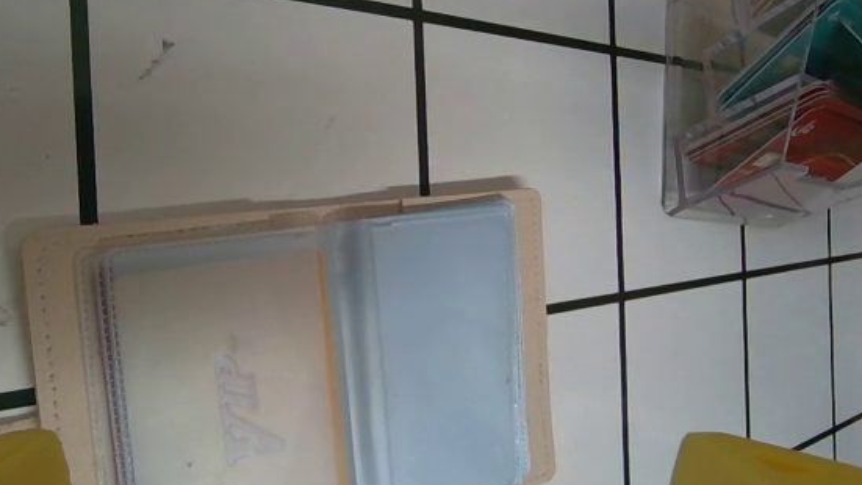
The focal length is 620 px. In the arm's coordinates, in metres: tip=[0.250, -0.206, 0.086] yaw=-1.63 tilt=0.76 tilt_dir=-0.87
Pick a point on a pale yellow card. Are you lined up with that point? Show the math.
Pale yellow card: pixel (216, 404)
Spot straight below the gripper: (206, 381)
Offset right in the picture ≈ 0.003 m
Offset up in the picture ≈ -0.007 m
Picture right, in the arm's axes = (cos(yaw), sin(yaw)) = (cos(-1.63), sin(-1.63)) = (-0.059, -0.998)
Picture up, in the arm's axes = (-sin(yaw), cos(yaw)) = (0.998, -0.059)
Move = offset right × picture right + offset up × picture up = 0.003 × (-0.059, -0.998) + (-0.007) × (0.998, -0.059) = (-0.007, -0.003) m
New position = tip + move = (0.250, -0.206) + (-0.007, -0.003) = (0.243, -0.209) m
Distance to move = √((-0.007)² + (-0.003)²) = 0.008 m
Lined up (within 0.02 m)? 0.008 < 0.02, so yes
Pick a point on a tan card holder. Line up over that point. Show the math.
Tan card holder: pixel (60, 326)
Spot straight below the gripper: (206, 381)
Offset right in the picture ≈ -0.032 m
Offset up in the picture ≈ 0.014 m
Picture right, in the arm's axes = (cos(yaw), sin(yaw)) = (cos(-1.63), sin(-1.63)) = (-0.059, -0.998)
Picture up, in the arm's axes = (-sin(yaw), cos(yaw)) = (0.998, -0.059)
Move = offset right × picture right + offset up × picture up = -0.032 × (-0.059, -0.998) + 0.014 × (0.998, -0.059) = (0.016, 0.031) m
New position = tip + move = (0.250, -0.206) + (0.016, 0.031) = (0.266, -0.175) m
Distance to move = √(0.016² + 0.031²) = 0.035 m
Lined up before the move (within 0.02 m)? 0.035 ≥ 0.02, so no
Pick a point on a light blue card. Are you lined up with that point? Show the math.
Light blue card: pixel (443, 357)
Spot straight below the gripper: (206, 381)
Offset right in the picture ≈ 0.074 m
Offset up in the picture ≈ -0.001 m
Picture right, in the arm's axes = (cos(yaw), sin(yaw)) = (cos(-1.63), sin(-1.63)) = (-0.059, -0.998)
Picture up, in the arm's axes = (-sin(yaw), cos(yaw)) = (0.998, -0.059)
Move = offset right × picture right + offset up × picture up = 0.074 × (-0.059, -0.998) + (-0.001) × (0.998, -0.059) = (-0.005, -0.074) m
New position = tip + move = (0.250, -0.206) + (-0.005, -0.074) = (0.245, -0.280) m
Distance to move = √((-0.005)² + (-0.074)²) = 0.074 m
Lined up (within 0.02 m)? 0.074 ≥ 0.02, so no
